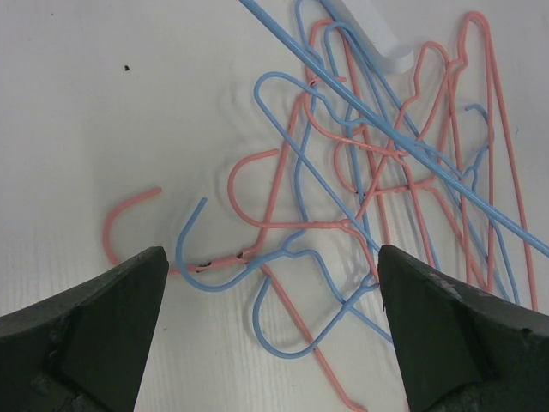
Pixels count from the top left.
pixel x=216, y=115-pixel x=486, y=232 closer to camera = pixel x=216, y=115
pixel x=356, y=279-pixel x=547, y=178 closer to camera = pixel x=356, y=279
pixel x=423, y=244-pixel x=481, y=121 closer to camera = pixel x=423, y=244
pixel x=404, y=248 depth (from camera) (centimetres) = 32
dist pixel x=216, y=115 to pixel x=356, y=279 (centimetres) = 17
